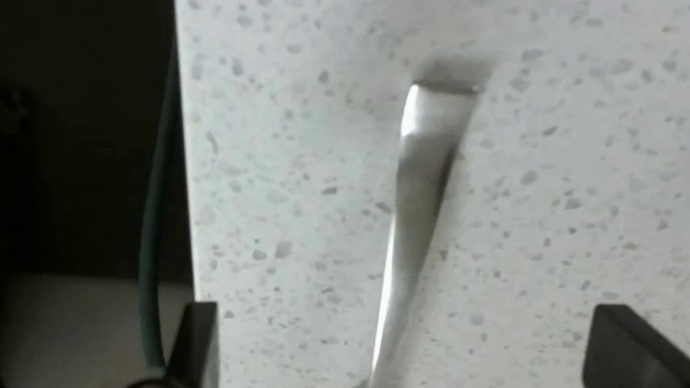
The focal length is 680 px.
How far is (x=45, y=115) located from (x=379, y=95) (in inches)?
19.85

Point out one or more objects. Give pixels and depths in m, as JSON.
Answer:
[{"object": "silver spoon", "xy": [410, 230], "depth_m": 0.174}]

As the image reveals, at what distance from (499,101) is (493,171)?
1.9 centimetres

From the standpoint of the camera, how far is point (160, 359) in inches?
11.44

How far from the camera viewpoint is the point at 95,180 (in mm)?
627

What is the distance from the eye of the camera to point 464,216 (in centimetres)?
18.0

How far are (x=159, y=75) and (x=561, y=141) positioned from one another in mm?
457

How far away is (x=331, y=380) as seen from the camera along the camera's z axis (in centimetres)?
22.0

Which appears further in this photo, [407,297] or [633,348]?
[407,297]

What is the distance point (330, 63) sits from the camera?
0.153m

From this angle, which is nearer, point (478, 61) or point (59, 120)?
point (478, 61)

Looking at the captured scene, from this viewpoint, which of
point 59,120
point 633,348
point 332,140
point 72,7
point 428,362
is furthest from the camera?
point 59,120

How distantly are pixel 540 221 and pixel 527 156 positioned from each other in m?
0.021

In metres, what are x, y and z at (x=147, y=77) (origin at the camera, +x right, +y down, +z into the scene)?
(-0.165, -0.097, 0.567)

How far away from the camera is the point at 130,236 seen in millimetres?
677

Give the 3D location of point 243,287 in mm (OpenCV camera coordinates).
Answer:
(-29, 27, 194)

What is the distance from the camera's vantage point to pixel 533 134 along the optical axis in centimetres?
16.6

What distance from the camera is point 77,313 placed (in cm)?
68.9
